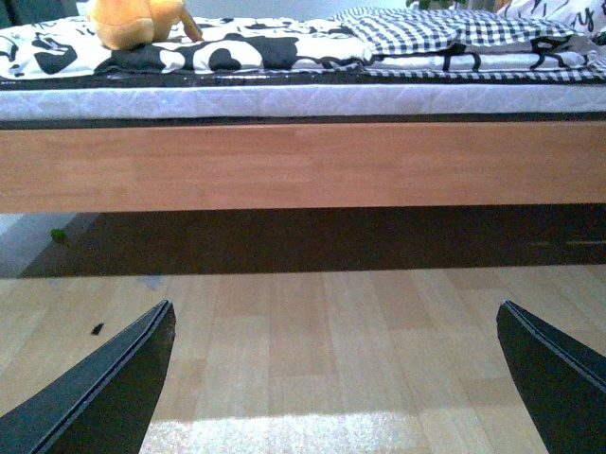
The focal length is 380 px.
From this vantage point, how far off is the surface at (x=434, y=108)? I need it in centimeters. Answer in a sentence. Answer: Measured from the camera, the surface at (x=434, y=108) is 71.0 cm away.
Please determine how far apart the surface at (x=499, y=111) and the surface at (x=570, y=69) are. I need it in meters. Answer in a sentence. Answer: Taking depth into account, the surface at (x=499, y=111) and the surface at (x=570, y=69) are 0.170 m apart.
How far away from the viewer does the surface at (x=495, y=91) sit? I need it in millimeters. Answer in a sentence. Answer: In camera coordinates, the surface at (x=495, y=91) has a depth of 703 mm.
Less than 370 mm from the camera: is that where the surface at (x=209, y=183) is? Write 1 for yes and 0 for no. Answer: 0
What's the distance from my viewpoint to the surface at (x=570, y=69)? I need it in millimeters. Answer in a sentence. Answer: Seen from the camera, the surface at (x=570, y=69) lies at a depth of 732 mm.
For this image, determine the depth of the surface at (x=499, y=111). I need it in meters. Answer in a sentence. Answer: Seen from the camera, the surface at (x=499, y=111) lies at a depth of 0.721 m.
